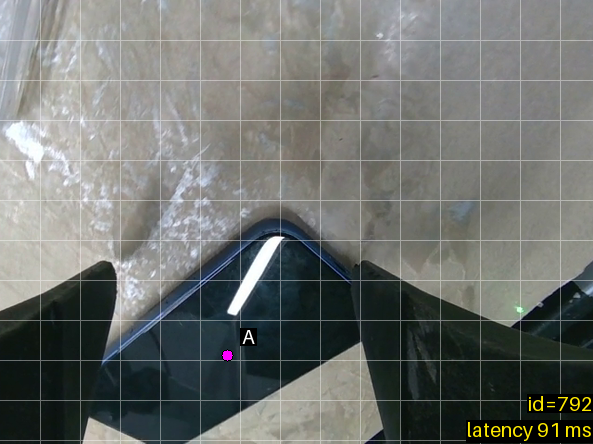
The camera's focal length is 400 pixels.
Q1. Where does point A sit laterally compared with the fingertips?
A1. Left: 0.3cm.

